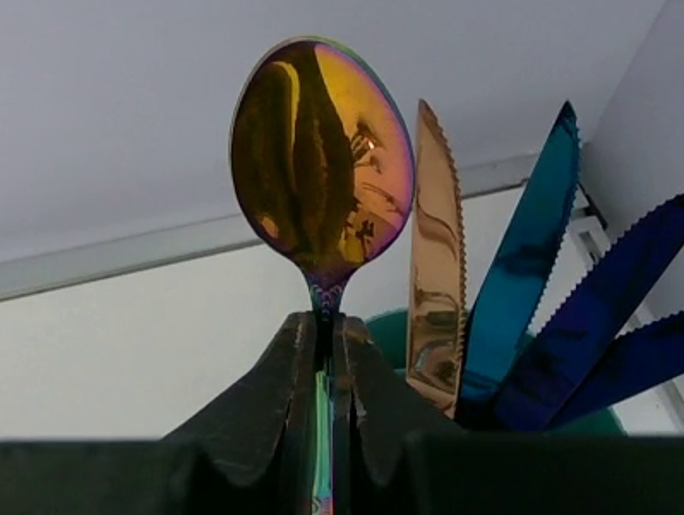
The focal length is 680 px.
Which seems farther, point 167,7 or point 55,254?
point 55,254

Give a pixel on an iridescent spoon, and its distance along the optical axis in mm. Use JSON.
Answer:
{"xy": [324, 162], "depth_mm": 123}

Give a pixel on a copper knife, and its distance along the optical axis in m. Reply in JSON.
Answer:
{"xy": [432, 254], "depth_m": 0.201}

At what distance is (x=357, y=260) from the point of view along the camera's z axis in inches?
5.11

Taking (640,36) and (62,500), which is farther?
(640,36)

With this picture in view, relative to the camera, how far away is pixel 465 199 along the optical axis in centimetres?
44.7

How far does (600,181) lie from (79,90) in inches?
13.87

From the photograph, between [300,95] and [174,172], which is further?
[174,172]

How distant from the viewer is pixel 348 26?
33.3 centimetres

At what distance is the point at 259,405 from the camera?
3.67 inches

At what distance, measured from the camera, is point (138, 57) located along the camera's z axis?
12.21 inches

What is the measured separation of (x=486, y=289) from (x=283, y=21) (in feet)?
0.56

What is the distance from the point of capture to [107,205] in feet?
1.29

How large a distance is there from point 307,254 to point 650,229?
0.12 metres

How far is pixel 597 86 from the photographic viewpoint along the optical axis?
1.448 feet

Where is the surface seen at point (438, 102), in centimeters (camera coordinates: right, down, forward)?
(5.8, -9.4, 40.6)

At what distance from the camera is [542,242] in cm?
21.0

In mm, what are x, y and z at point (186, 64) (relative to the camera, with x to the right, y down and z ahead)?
(-76, -94, 323)

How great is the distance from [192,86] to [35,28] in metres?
0.08
